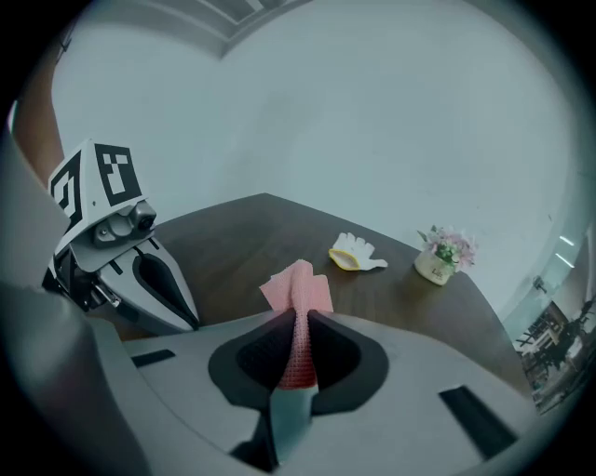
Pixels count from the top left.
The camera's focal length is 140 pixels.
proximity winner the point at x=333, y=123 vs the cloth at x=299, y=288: cloth at x=299, y=288
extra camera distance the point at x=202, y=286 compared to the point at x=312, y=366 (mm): 104
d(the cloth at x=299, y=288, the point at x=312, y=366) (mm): 63
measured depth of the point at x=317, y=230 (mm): 463
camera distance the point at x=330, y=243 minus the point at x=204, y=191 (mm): -309
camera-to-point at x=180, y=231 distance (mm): 287
